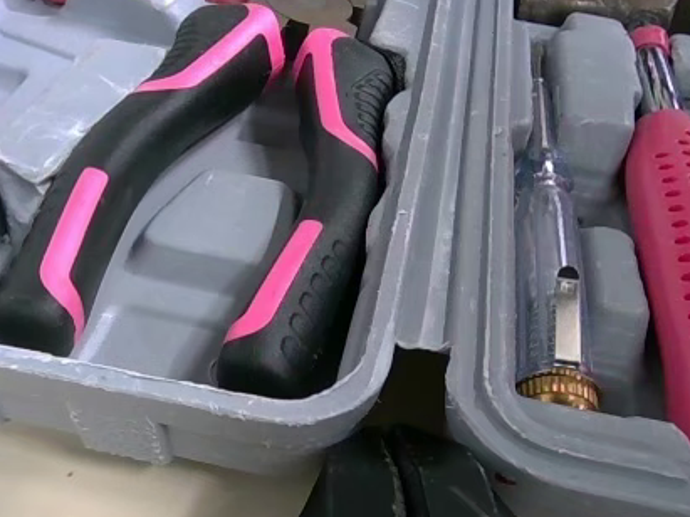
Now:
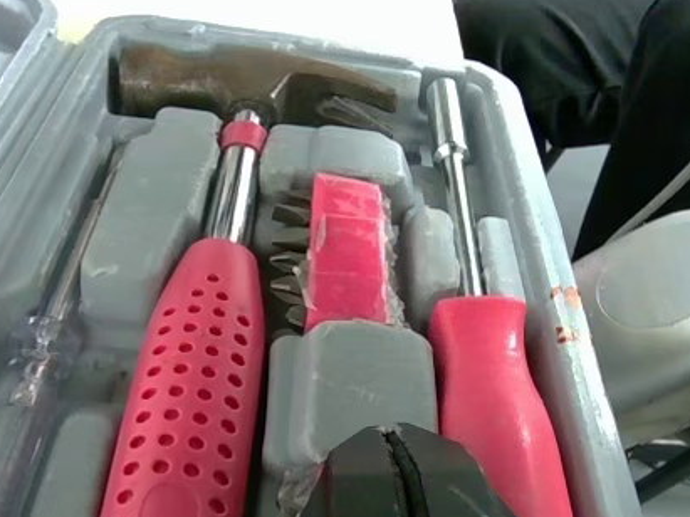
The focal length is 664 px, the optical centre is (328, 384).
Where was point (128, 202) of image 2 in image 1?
[583, 79]
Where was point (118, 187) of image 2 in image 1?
[569, 68]
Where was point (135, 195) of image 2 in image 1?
[585, 75]
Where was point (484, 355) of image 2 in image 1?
out of view
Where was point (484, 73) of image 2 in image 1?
out of view
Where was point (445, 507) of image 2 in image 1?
on the gripper
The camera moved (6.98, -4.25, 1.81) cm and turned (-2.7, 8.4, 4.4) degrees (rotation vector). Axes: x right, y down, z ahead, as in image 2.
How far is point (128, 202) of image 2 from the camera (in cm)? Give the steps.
In image 1: (583, 79)
Lens distortion: small
Without the rotation = (583, 79) rotated by (2.7, -8.4, -4.4) degrees = (457, 39)
Parallax in x = 457 - 128 = 329 px
Pixels from centre = 457 - 328 = 129 px
Depth = (focal length * move right - pixels from centre * move ahead) / parallax = (664 * 6.98 - 129 * 1.81) / 329 = (4634.72 - 233.49) / 329 = 4401.23 / 329 = 13.4 cm
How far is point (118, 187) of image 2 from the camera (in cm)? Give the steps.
In image 1: (569, 68)
Lens distortion: small
Without the rotation = (569, 68) rotated by (2.7, -8.4, -4.4) degrees = (443, 28)
Parallax in x = 443 - 118 = 325 px
Pixels from centre = 443 - 328 = 115 px
Depth = (focal length * move right - pixels from centre * move ahead) / parallax = (664 * 6.98 - 115 * 1.81) / 325 = (4634.72 - 208.15) / 325 = 4426.57 / 325 = 13.6 cm
